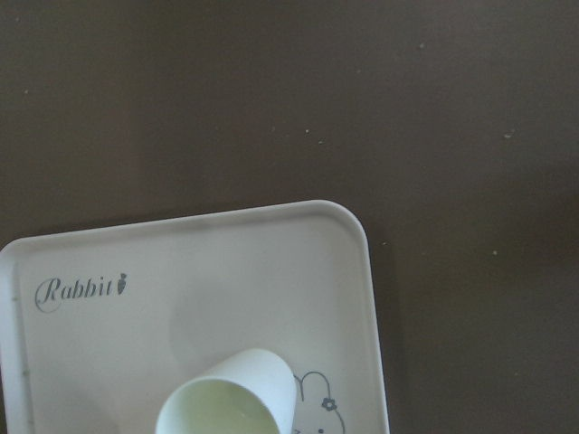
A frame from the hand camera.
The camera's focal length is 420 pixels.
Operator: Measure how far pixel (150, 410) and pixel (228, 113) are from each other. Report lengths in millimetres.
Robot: 239 mm.
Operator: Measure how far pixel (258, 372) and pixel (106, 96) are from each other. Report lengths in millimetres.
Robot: 243 mm.
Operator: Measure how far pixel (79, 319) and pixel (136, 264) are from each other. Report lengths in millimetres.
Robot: 69 mm.
